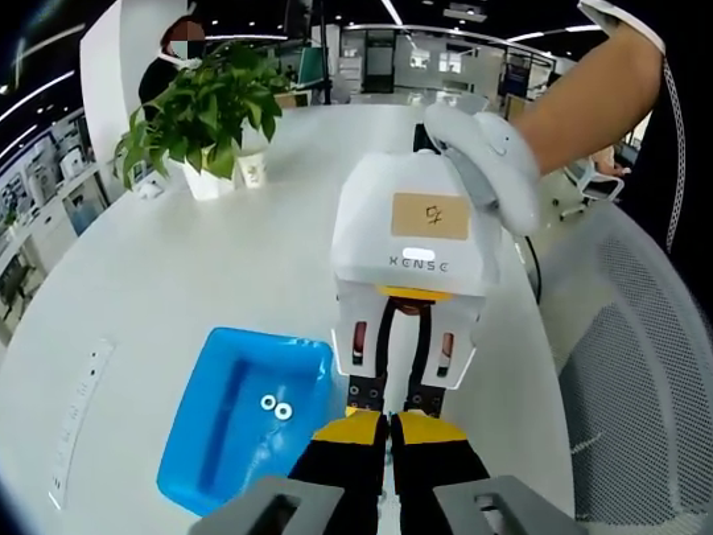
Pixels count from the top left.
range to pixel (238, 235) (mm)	443
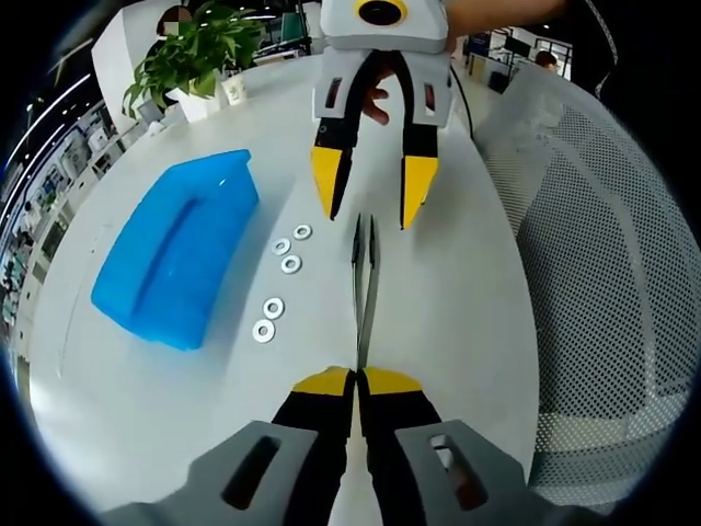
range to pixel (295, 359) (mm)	127
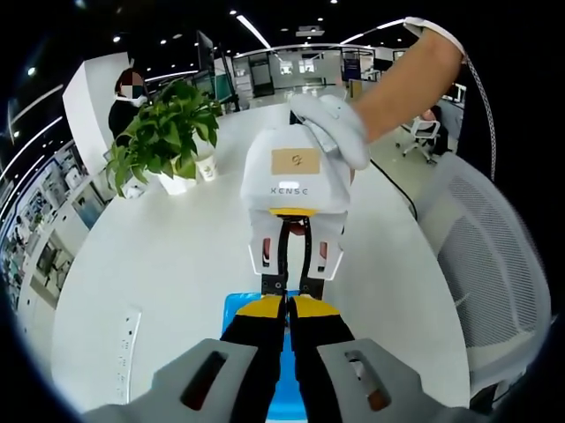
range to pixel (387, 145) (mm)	2163
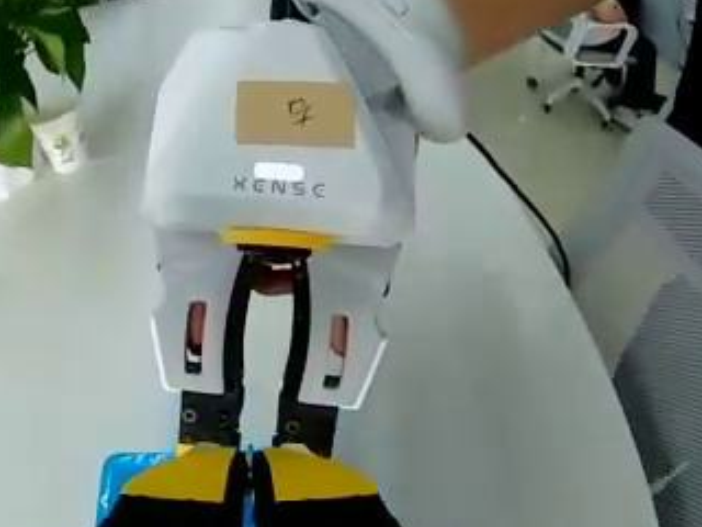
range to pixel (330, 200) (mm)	96
